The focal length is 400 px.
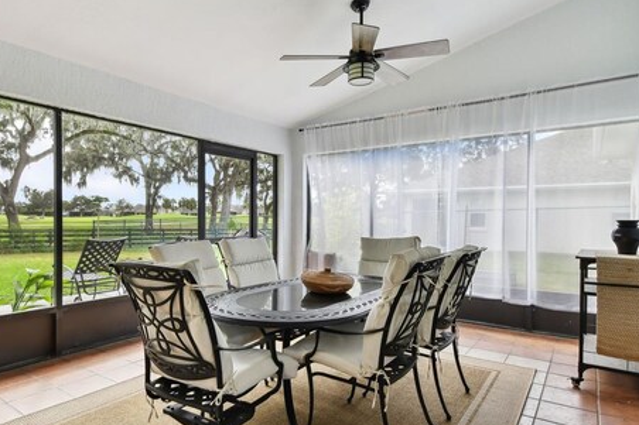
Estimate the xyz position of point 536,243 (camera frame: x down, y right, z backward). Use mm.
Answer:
(318, 2138, -4190)

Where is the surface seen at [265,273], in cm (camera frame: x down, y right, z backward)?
(51, -47, -328)

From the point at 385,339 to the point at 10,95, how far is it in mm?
3150

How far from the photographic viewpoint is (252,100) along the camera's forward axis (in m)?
4.65

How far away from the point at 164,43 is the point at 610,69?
3989mm

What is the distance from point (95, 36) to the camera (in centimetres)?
293

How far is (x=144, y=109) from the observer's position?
374cm

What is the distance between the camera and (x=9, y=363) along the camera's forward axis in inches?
112

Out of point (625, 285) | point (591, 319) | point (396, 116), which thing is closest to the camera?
point (625, 285)

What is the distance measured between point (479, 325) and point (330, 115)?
3.21 m

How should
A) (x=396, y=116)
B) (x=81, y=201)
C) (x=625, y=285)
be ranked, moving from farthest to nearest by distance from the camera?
(x=396, y=116)
(x=81, y=201)
(x=625, y=285)

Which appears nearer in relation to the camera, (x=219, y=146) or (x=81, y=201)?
(x=81, y=201)

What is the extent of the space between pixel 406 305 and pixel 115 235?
2.92m

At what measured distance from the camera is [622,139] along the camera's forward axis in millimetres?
3926

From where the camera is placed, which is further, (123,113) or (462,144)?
(462,144)

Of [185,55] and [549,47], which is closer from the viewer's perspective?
[185,55]

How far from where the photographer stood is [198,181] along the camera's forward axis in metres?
4.47

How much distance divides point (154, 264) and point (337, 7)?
2.82 meters

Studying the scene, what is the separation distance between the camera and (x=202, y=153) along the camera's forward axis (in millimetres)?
4494

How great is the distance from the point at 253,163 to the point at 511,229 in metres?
3.12

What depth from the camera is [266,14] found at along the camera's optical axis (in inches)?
128

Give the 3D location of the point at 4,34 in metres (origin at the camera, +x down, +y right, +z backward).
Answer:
(-1.26, -2.23, -2.67)

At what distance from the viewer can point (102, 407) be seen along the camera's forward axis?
7.68 ft
